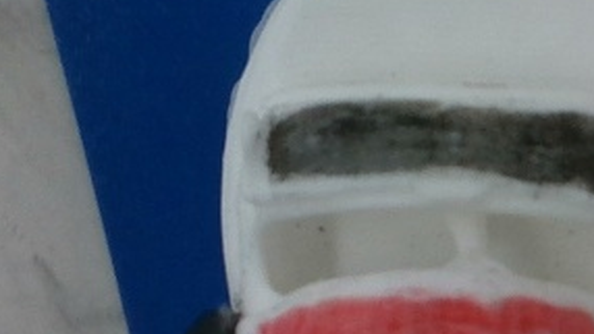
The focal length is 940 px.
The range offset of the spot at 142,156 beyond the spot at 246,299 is 5 centimeters.
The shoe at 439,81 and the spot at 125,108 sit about 7 centimeters from each other.
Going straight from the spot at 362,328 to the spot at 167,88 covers 7 centimeters.
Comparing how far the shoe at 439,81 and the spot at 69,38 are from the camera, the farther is the spot at 69,38.
